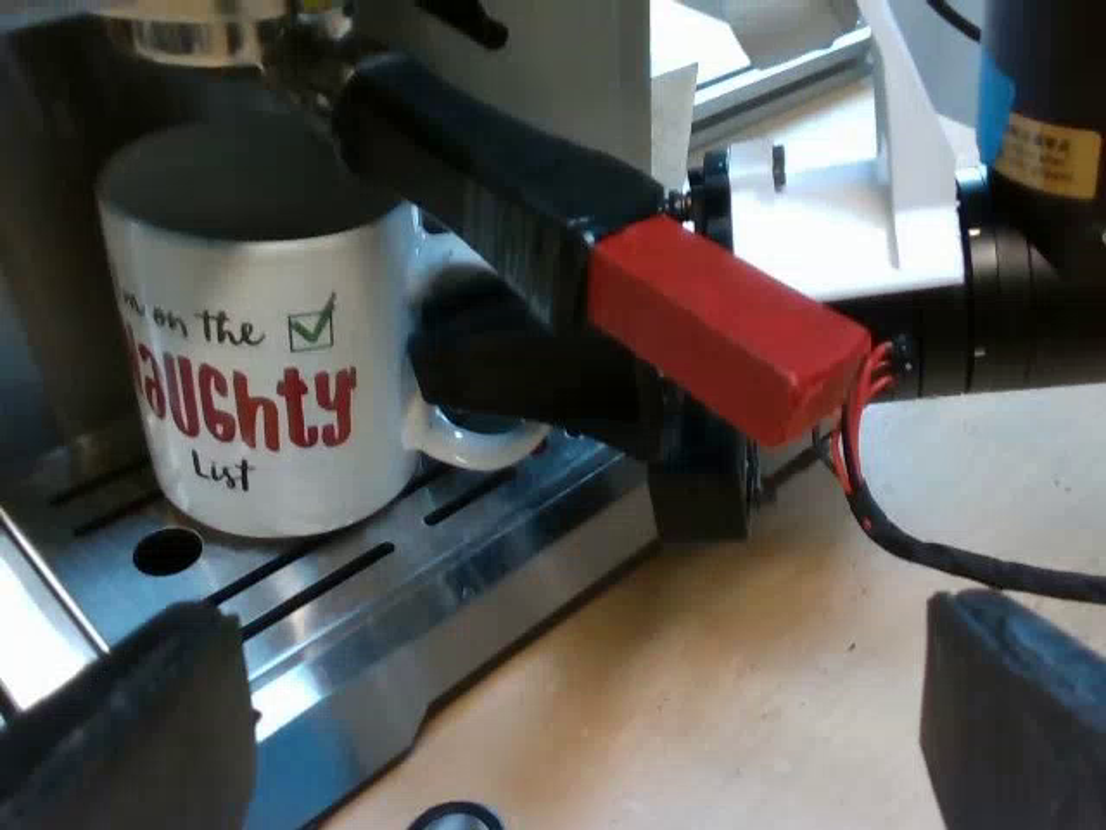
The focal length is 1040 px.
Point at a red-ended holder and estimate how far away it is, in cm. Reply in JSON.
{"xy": [692, 312], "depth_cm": 16.9}
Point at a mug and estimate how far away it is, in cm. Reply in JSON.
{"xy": [261, 346], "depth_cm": 26.5}
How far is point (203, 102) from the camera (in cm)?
29.7
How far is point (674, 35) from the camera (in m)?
0.77
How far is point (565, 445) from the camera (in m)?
0.35
